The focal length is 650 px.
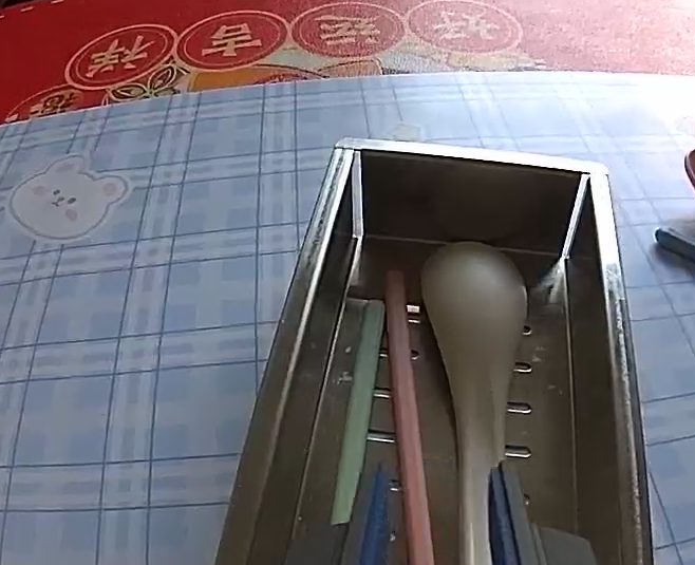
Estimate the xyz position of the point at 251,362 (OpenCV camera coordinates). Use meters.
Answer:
(-0.032, 0.027, 0.216)

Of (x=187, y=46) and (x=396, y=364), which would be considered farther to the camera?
(x=187, y=46)

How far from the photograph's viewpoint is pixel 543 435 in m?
0.189

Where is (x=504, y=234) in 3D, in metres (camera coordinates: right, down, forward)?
(0.058, -0.018, 0.237)

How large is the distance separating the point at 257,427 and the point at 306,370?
0.031 metres

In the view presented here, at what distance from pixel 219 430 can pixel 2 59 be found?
0.353 m

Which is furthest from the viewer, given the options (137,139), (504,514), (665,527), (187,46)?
(187,46)

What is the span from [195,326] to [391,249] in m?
0.079

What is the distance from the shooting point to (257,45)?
14.74 inches

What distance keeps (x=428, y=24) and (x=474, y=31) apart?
0.030 m

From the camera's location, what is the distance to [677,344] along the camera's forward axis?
0.211 m

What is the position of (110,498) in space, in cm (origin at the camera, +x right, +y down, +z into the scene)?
(-7.4, 6.5, 18.3)

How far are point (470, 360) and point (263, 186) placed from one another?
129 millimetres

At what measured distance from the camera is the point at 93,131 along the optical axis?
1.045ft

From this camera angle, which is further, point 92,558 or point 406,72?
point 406,72

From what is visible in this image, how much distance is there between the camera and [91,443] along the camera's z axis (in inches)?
7.73

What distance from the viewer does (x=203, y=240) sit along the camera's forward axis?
25.8 cm

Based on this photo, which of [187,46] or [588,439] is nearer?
[588,439]

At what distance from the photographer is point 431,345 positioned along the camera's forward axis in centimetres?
21.5

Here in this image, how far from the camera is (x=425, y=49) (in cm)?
36.3

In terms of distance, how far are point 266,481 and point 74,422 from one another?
0.307 ft

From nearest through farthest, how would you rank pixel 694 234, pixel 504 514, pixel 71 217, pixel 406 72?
pixel 504 514, pixel 694 234, pixel 71 217, pixel 406 72

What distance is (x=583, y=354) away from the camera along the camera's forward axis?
19.1cm
